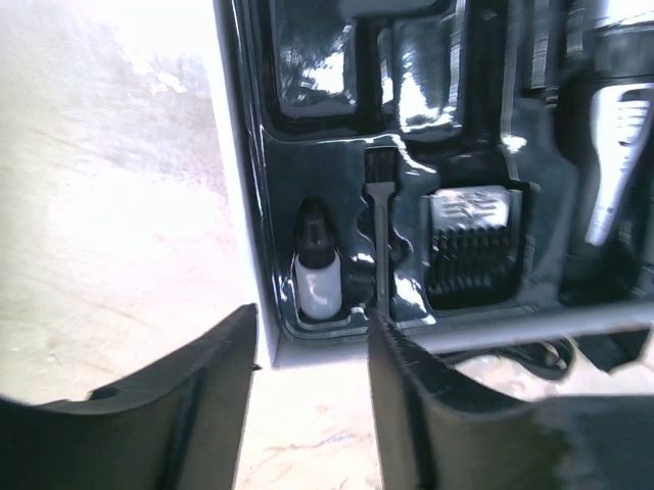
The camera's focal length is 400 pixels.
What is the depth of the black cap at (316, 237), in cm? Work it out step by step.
True size ~ 2.7 cm
Opposite edges: (316, 209), (316, 268)
Size in pixels = 268 - 209 = 59 px
Distance = focal length * true size / size in pixels = 400 * 2.7 / 59 = 18.3 cm
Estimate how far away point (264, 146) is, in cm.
15.9
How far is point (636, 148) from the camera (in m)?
0.177
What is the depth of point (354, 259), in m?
0.183
